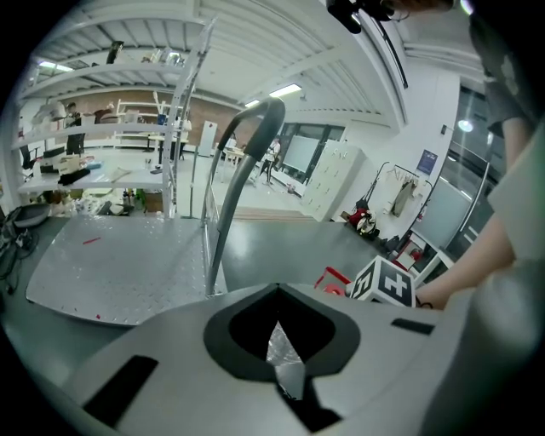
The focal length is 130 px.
Operator: Report the depth value at the spot at pixel <293, 218>. Report lengths in m. Roughly is fine. Digits only.
Robot: 2.2
Operator: Report the depth value at the spot at pixel <170, 209>. Report lengths in m. Roughly is fine. Digits only.
Robot: 1.2
Operator: Report the depth value at the spot at pixel <170, 276>. Report lengths in m. Roughly is fine. Digits only.
Robot: 0.4
Operator: Report the depth value at the spot at pixel <360, 128>. Report lengths in m. Roughly is fine. Digits only.
Robot: 2.4
Operator: Report the depth value at the spot at pixel <341, 148>. Report lengths in m. Roughly is fine. Digits only.
Robot: 2.4
